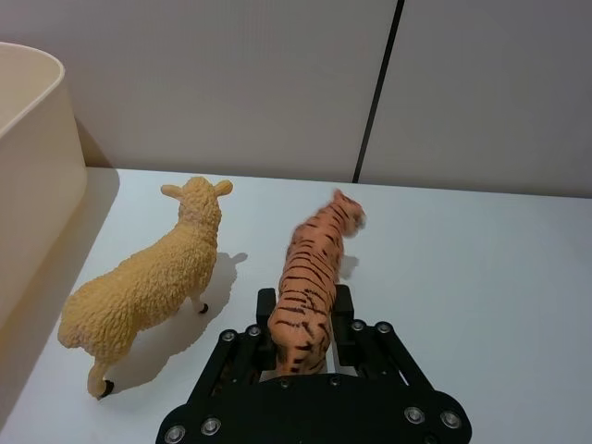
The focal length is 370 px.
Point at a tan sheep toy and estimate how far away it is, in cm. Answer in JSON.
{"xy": [148, 288], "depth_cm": 13.7}
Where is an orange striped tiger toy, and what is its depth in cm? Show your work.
Location: (309, 277)
Opposite edges: (281, 275), (335, 290)
Span in the image = sqrt((335 - 281)**2 + (290 - 275)**2) = 56 px
Actual span ~ 2.5 cm
Depth = focal length * actual span / span in the image = 370 * 2.5 / 56 = 16.5 cm
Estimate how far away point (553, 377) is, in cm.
19.1
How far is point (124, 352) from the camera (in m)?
0.135
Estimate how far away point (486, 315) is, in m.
0.214
